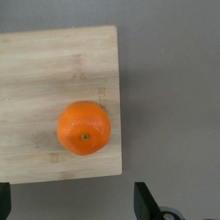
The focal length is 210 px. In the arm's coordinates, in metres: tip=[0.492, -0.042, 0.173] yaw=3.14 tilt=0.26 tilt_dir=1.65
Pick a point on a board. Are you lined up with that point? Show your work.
Board: pixel (19, 72)
Spot straight below the gripper: (75, 128)
Offset right in the picture ≈ -0.079 m
Offset up in the picture ≈ 0.063 m
Picture right, in the arm's axes = (cos(yaw), sin(yaw)) = (cos(3.14), sin(3.14)) = (-1.000, 0.002)
Picture up, in the arm's axes = (-sin(yaw), cos(yaw)) = (-0.002, -1.000)
Move = offset right * picture right + offset up * picture up = -0.079 * (-1.000, 0.002) + 0.063 * (-0.002, -1.000) = (0.079, -0.063) m
Target = tip + move = (0.492, -0.042) + (0.079, -0.063) = (0.571, -0.105) m
Length of the move = sqrt(0.079^2 + (-0.063)^2) = 0.101 m
Lined up (within 0.02 m)? 0.101 >= 0.02, so no
